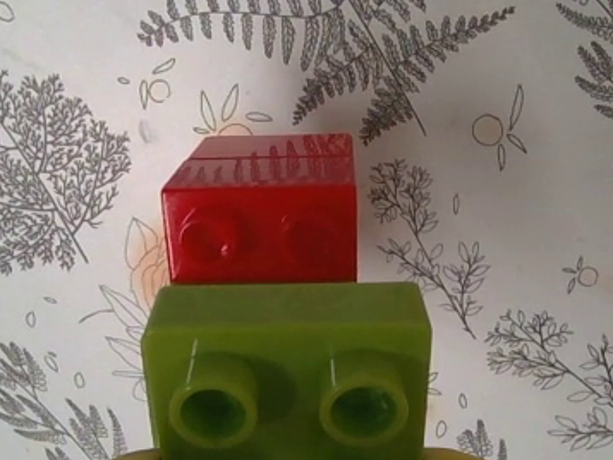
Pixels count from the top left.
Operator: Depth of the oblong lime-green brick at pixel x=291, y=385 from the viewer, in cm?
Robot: 8.0 centimeters
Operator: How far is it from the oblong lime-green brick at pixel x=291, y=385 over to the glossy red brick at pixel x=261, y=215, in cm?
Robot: 3.1 centimeters
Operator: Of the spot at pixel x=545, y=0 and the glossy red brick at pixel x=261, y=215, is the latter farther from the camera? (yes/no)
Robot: no
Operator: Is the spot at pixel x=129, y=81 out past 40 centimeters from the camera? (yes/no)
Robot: no
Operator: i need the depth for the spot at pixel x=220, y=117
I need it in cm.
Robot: 18.0 centimeters
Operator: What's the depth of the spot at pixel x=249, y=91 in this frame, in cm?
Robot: 17.7 centimeters
